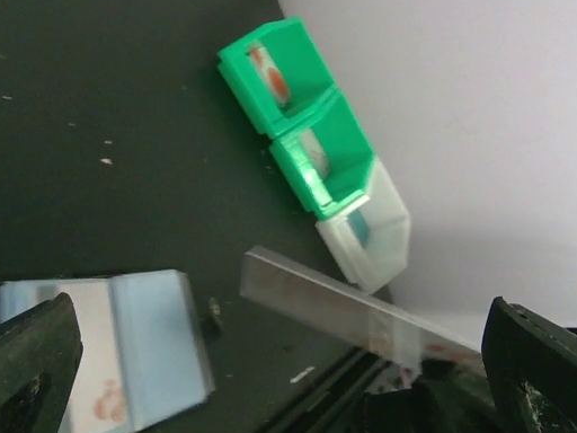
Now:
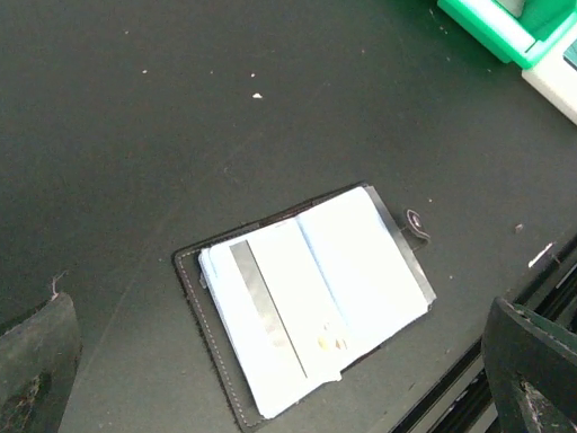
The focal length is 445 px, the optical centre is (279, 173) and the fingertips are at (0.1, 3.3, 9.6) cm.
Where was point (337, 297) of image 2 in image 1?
[127, 365]
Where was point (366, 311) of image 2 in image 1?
[150, 387]
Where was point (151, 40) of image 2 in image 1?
[23, 73]
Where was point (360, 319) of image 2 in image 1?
[141, 393]
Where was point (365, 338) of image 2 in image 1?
[141, 415]
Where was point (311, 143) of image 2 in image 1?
[141, 220]
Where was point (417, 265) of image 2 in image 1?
[205, 355]
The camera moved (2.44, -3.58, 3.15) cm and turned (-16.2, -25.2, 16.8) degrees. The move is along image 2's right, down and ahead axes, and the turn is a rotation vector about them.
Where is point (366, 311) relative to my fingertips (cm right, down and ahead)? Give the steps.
In image 1: (150, 387)
Lens distortion: small
Without the rotation = (150, 387) rotated by (16.2, 25.2, -16.8) degrees = (395, 244)
Disparity in y = 244 - 311 = -67 px
Pixels from centre = 244 - 173 = 71 px
Depth = (focal length * move down - pixels from centre * move ahead) / disparity = (445 * (-3.58) - 71 * 3.15) / (-67) = (-1593.1 - 223.65) / (-67) = -1816.75 / (-67) = 27.1 cm
Right of the camera = (x - centre x) * depth / focal length = (366 - 279) * 27.1 / 445 = 5.3 cm
Down from the camera = (y - centre y) * depth / focal length = (311 - 173) * 27.1 / 445 = 8.4 cm
Offset = (right, down, depth) - fingertips = (5.3, 8.4, 27.1) - (0.1, 3.3, 9.6) = (5.2, 5.1, 17.5) cm
Between the fingers? no
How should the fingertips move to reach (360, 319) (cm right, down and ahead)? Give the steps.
In image 1: (141, 393)
Lens distortion: small
Without the rotation = (141, 393) rotated by (16.2, 25.2, -16.8) degrees = (388, 250)
Disparity in y = 250 - 319 = -69 px
Pixels from centre = 250 - 173 = 77 px
Depth = (focal length * move down - pixels from centre * move ahead) / disparity = (445 * (-3.58) - 77 * 3.15) / (-69) = (-1593.1 - 242.55) / (-69) = -1835.65 / (-69) = 26.6 cm
Right of the camera = (x - centre x) * depth / focal length = (360 - 279) * 26.6 / 445 = 4.8 cm
Down from the camera = (y - centre y) * depth / focal length = (319 - 173) * 26.6 / 445 = 8.7 cm
Offset = (right, down, depth) - fingertips = (4.8, 8.7, 26.6) - (0.1, 3.3, 9.6) = (4.7, 5.4, 17.0) cm
Between the fingers? no
